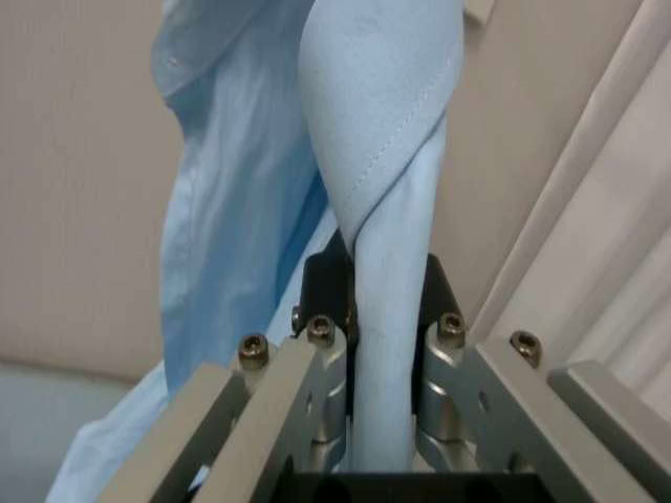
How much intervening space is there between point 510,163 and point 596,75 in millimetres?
139

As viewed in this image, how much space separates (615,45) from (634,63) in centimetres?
3.9

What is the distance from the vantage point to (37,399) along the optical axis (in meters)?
0.512

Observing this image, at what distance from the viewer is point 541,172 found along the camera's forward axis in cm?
53.0

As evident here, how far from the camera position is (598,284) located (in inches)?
17.43

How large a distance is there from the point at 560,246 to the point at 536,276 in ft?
0.155

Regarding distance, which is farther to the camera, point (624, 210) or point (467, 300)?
point (467, 300)

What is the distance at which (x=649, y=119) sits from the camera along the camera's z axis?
0.420 m

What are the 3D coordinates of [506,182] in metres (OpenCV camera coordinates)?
(0.272, -0.078, 0.529)

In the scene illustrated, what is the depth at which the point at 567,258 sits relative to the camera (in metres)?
0.479

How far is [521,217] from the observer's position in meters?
0.555

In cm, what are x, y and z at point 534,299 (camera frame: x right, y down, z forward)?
(30.8, 5.6, 51.8)

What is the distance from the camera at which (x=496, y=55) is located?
1.500 feet

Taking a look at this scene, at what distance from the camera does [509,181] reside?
0.530 metres

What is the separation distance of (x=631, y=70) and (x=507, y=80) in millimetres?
147

